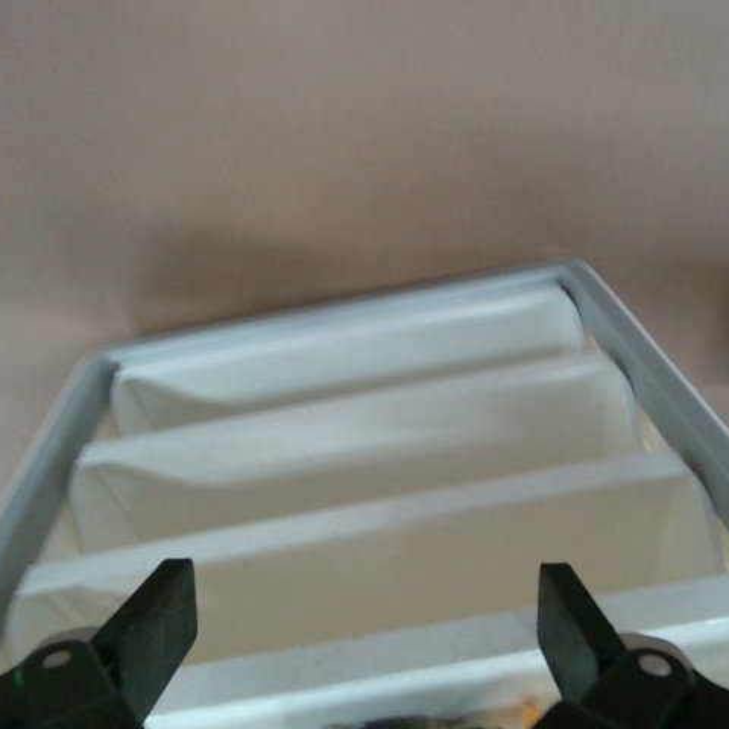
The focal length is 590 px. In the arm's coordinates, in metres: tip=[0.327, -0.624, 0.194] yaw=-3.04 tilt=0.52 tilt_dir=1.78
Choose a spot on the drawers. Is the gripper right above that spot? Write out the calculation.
Drawers: at (371, 456)
Where the gripper would land: (361, 277)
Offset right in the picture ≈ 0.000 m
Offset up in the picture ≈ -0.051 m
Picture right, in the arm's axes = (cos(yaw), sin(yaw)) = (cos(-3.04), sin(-3.04)) = (-0.995, -0.101)
Picture up, in the arm's axes = (-sin(yaw), cos(yaw)) = (0.101, -0.995)
Move = offset right × picture right + offset up × picture up = 0.000 × (-0.995, -0.101) + (-0.051) × (0.101, -0.995) = (-0.005, 0.051) m
Goal = tip + move = (0.327, -0.624) + (-0.005, 0.051) = (0.322, -0.573) m
Distance to move = √((-0.005)² + 0.051²) = 0.051 m
Lined up (within 0.02 m)? 0.051 ≥ 0.02, so no
